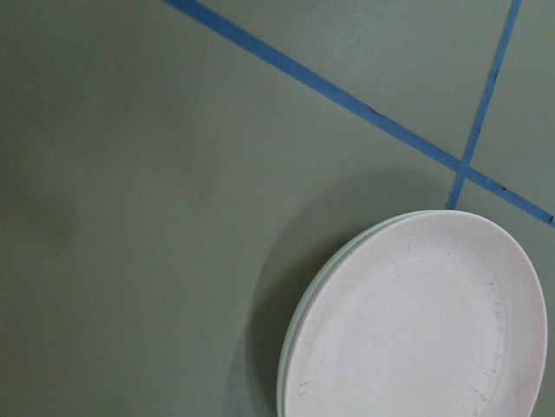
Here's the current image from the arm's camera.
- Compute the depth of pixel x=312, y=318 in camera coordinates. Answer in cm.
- Maybe 24.7 centimeters.
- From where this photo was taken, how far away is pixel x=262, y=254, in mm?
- The depth is 263 millimeters.
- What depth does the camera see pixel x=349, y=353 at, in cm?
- Somewhere near 27.3 centimeters.
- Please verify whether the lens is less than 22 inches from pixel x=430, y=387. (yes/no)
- yes
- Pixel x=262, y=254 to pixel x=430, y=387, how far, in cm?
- They're about 17.0 centimeters apart.
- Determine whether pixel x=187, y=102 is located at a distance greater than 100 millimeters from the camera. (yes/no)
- yes
